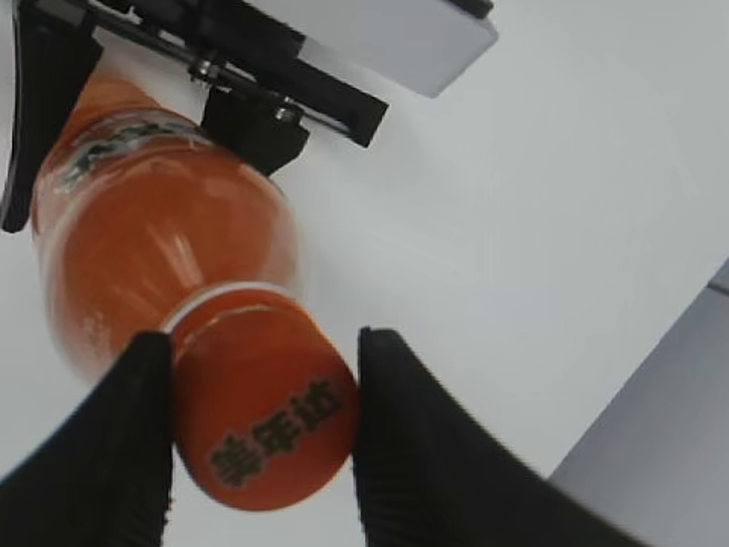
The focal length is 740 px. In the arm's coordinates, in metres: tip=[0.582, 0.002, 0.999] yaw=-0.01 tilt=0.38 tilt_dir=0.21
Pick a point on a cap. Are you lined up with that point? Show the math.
Cap: pixel (262, 421)
Spot straight below the gripper: (268, 391)
Offset right in the picture ≈ -0.005 m
Offset up in the picture ≈ 0.003 m
Picture right, in the arm's axes = (cos(yaw), sin(yaw)) = (cos(-0.01), sin(-0.01)) = (1.000, -0.010)
Picture up, in the arm's axes = (-sin(yaw), cos(yaw)) = (0.010, 1.000)
Move = offset right * picture right + offset up * picture up = -0.005 * (1.000, -0.010) + 0.003 * (0.010, 1.000) = (-0.005, 0.003) m
New position = tip + move = (0.582, 0.002) + (-0.005, 0.003) = (0.577, 0.005) m
Distance to move = sqrt((-0.005)^2 + 0.003^2) = 0.006 m
Lined up (within 0.02 m)? 0.006 < 0.02, so yes
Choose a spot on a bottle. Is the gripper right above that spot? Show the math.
Bottle: pixel (159, 234)
Spot straight below the gripper: (268, 391)
Offset right in the picture ≈ -0.007 m
Offset up in the picture ≈ 0.017 m
Picture right, in the arm's axes = (cos(yaw), sin(yaw)) = (cos(-0.01), sin(-0.01)) = (1.000, -0.010)
Picture up, in the arm's axes = (-sin(yaw), cos(yaw)) = (0.010, 1.000)
Move = offset right * picture right + offset up * picture up = -0.007 * (1.000, -0.010) + 0.017 * (0.010, 1.000) = (-0.007, 0.017) m
New position = tip + move = (0.582, 0.002) + (-0.007, 0.017) = (0.575, 0.019) m
Distance to move = sqrt((-0.007)^2 + 0.017^2) = 0.018 m
Lined up (within 0.02 m)? 0.018 < 0.02, so yes
